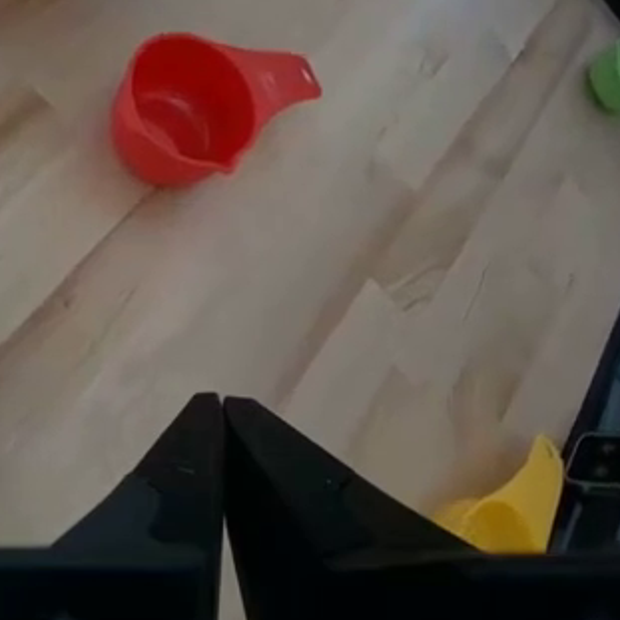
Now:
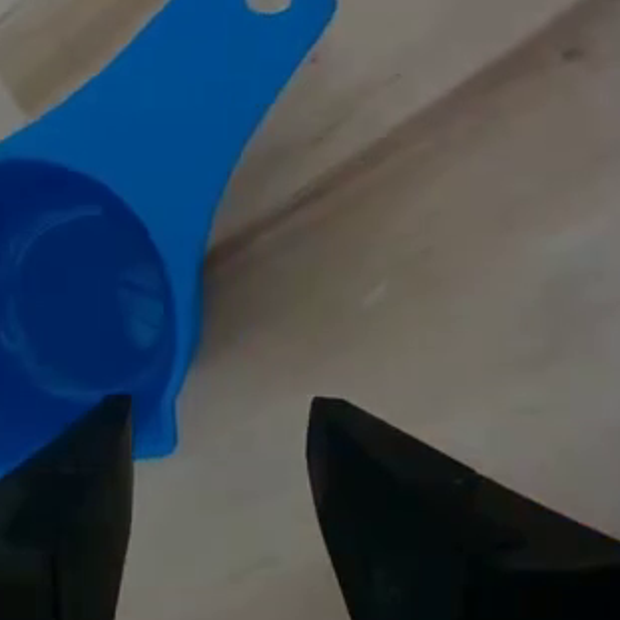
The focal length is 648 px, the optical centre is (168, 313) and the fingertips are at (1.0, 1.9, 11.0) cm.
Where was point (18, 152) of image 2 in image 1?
out of view
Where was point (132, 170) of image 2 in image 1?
out of view
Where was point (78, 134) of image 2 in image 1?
out of view
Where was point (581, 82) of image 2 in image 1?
[73, 317]
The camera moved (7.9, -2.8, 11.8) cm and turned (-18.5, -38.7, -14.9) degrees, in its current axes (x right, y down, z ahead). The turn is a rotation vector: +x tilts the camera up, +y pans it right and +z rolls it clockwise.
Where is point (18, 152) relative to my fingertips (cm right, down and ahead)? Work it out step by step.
In image 1: out of view, so can't triangulate
Estimated depth ≈ 14.2 cm
Right of the camera = (x − centre x) × depth / focal length = (18 − 168) × 14.2 / 648 = -3.3 cm
Down from the camera = (y − centre y) × depth / focal length = (152 − 313) × 14.2 / 648 = -3.5 cm
From the fingertips = (right, down, depth) − fingertips = (-3.3, -3.5, 14.2) − (1.0, 1.9, 11.0) = (-4.3, -5.4, 3.2) cm
If I closed now, would that point be between the fingertips? no
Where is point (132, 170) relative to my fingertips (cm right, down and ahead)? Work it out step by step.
In image 1: out of view, so can't triangulate
Estimated depth ≈ 14.0 cm
Right of the camera = (x − centre x) × depth / focal length = (132 − 168) × 14.0 / 648 = -0.8 cm
Down from the camera = (y − centre y) × depth / focal length = (170 − 313) × 14.0 / 648 = -3.1 cm
From the fingertips = (right, down, depth) − fingertips = (-0.8, -3.1, 14.0) − (1.0, 1.9, 11.0) = (-1.8, -5.0, 3.0) cm
If I closed now, would that point be between the fingertips? no
